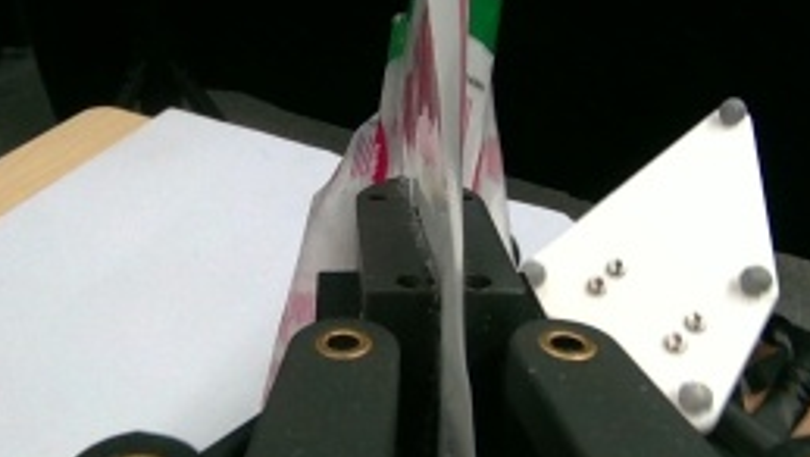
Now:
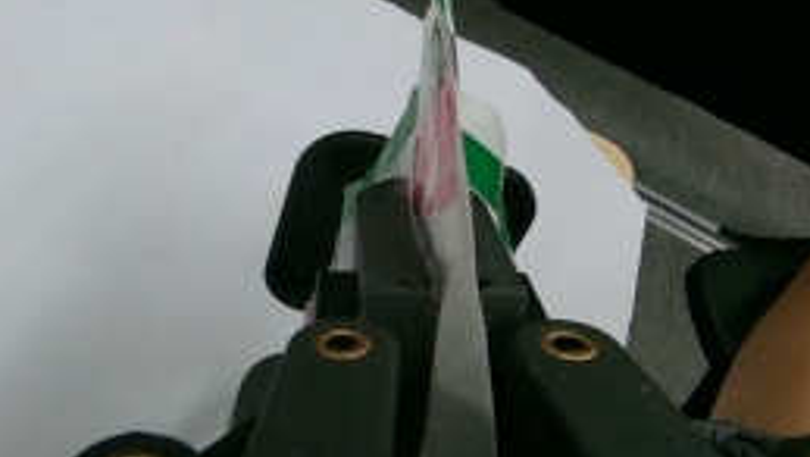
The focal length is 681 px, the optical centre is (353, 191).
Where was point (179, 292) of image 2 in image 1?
hidden
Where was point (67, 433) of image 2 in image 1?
out of view
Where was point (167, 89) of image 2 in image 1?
[267, 261]
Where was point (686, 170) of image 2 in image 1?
[803, 321]
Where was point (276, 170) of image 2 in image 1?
hidden
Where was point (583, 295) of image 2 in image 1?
hidden
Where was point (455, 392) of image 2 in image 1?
on the gripper
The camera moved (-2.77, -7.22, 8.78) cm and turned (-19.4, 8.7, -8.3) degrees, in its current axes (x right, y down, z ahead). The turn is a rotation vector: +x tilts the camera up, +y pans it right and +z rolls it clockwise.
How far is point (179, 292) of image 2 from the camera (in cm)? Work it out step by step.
Same point in image 1: hidden, so can't triangulate
Estimated depth ≈ 32.0 cm
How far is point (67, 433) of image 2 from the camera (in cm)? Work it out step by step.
Same point in image 1: out of view, so can't triangulate
Estimated depth ≈ 27.1 cm
